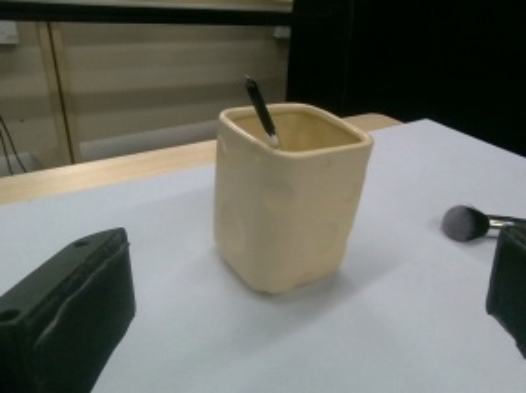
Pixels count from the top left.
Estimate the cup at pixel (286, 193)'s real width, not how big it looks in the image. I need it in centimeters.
9.7 cm
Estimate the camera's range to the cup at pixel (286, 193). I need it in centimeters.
22.3 cm
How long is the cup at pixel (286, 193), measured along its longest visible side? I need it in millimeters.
139 mm
